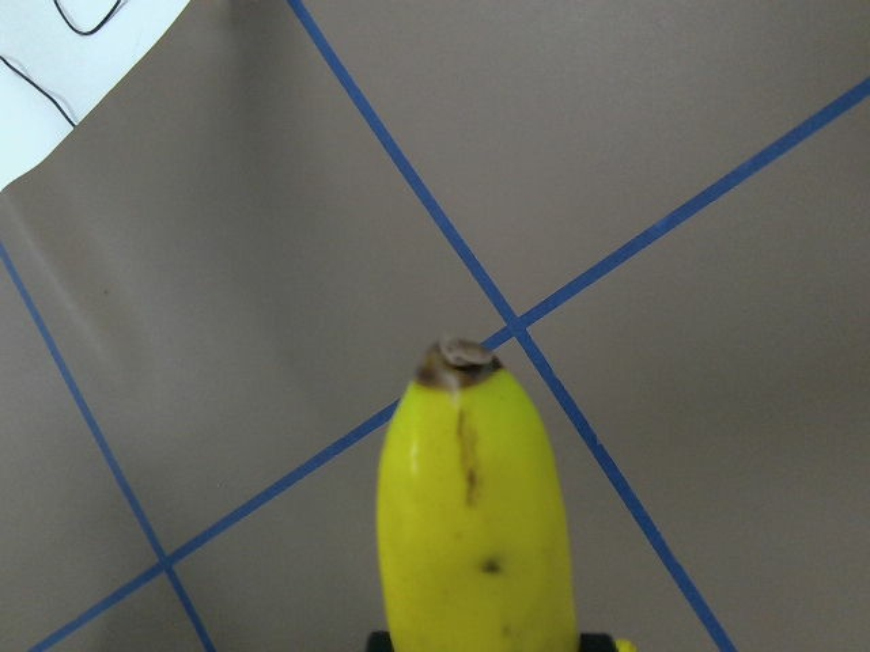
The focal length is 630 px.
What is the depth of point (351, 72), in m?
0.513
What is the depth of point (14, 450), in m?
0.643
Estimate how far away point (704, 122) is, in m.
0.430
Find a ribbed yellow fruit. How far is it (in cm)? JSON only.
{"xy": [472, 533], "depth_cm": 10.7}
